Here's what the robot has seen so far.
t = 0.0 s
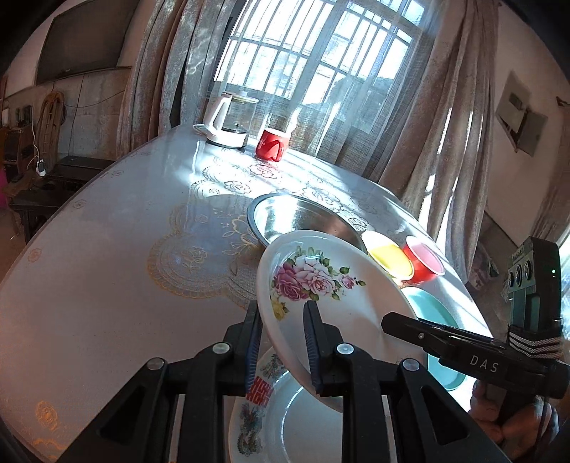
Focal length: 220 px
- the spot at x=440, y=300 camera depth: 15in.
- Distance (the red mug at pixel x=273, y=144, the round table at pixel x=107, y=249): 20in.
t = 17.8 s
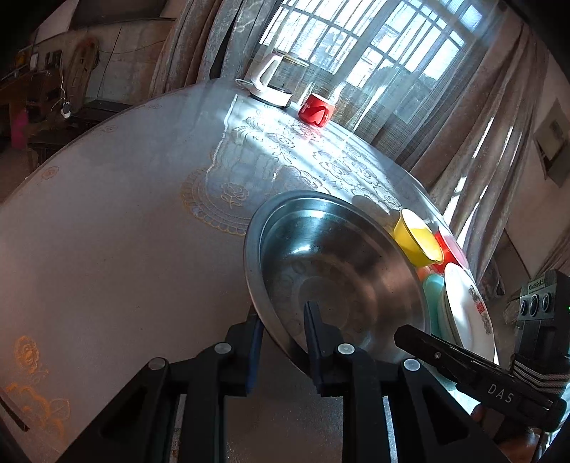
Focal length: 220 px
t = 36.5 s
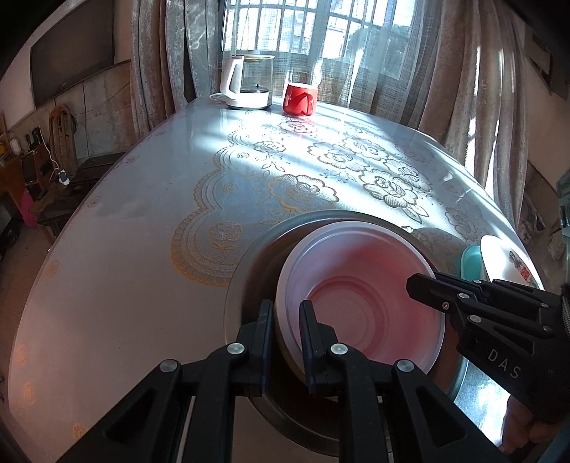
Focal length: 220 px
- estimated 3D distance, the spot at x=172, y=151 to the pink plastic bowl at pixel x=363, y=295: 15in.
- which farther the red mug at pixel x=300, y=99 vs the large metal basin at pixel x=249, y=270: The red mug.
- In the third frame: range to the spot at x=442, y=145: 32in.
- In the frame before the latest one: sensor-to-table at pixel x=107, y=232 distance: 5in.
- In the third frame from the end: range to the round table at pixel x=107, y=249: 8in.
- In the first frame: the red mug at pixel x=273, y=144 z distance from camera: 23in.
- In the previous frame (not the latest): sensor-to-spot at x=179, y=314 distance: 5in.
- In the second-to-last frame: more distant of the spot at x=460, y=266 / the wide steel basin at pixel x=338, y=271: The spot at x=460, y=266.
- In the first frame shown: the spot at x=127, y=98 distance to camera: 28in.
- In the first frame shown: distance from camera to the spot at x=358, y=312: 7in.
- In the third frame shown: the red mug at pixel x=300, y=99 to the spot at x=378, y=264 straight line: 19in.
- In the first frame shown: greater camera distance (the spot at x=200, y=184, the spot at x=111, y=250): The spot at x=200, y=184.
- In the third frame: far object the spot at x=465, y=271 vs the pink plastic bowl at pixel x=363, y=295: The spot at x=465, y=271.
